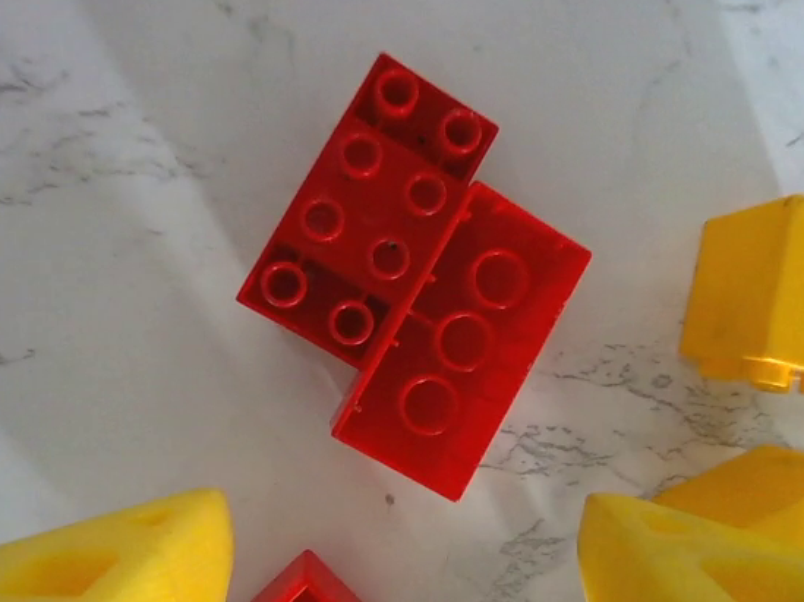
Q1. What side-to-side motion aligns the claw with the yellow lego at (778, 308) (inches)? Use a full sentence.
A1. Seen from the wrist camera, the yellow lego at (778, 308) is offset from the fingertips by 3.2 in right.

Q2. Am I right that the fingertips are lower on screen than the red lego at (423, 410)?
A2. Yes.

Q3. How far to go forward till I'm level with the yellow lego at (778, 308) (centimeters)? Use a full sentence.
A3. In the pointing direction, the distance still to close between the jaws and the yellow lego at (778, 308) is 4.7 cm.

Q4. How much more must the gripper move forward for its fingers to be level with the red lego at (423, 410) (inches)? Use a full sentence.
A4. Depth-wise, along the approach, the red lego at (423, 410) lies in front of the fingers by 1.3 in.

